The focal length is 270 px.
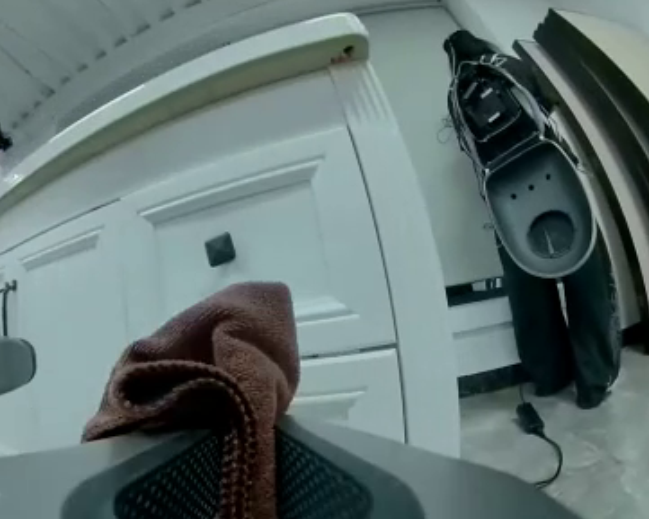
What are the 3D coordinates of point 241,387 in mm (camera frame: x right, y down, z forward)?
(-28, 46, 87)

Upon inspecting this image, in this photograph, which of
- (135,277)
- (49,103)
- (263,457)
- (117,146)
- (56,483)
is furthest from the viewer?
(49,103)

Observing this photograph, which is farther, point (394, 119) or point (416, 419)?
point (394, 119)

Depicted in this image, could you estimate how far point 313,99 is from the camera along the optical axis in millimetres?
296

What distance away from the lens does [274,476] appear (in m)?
0.08

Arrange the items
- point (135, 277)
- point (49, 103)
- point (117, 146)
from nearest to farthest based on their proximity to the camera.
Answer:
point (135, 277) → point (117, 146) → point (49, 103)

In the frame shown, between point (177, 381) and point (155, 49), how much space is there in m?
2.74

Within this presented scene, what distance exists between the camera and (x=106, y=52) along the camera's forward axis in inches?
65.06

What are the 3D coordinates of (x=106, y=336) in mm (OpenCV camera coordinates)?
(-267, 95, 259)

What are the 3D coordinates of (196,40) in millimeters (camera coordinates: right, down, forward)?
(-901, -1779, 1690)

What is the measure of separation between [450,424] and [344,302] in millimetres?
156

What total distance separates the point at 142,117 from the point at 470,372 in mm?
1384

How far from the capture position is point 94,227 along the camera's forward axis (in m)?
0.28

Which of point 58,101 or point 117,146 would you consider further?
point 58,101

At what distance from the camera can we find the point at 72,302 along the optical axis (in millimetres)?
272

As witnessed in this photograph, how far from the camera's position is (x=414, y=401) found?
0.23 m

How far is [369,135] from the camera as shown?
282mm

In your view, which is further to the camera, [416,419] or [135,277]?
[135,277]

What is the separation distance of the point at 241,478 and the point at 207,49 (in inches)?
100.01

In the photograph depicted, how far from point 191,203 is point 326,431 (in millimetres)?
276

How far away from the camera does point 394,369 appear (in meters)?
0.24

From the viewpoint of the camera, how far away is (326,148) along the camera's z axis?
0.918ft

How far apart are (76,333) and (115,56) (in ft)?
9.19
